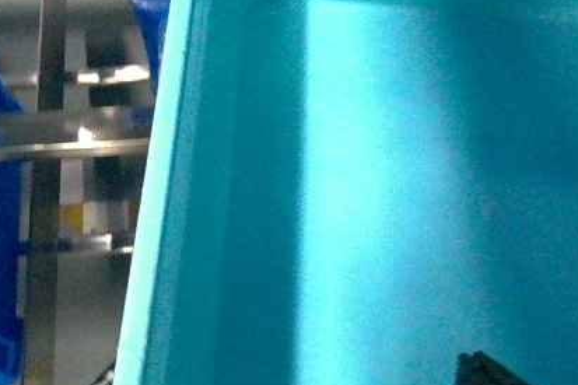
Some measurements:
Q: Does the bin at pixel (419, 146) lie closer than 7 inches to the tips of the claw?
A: Yes
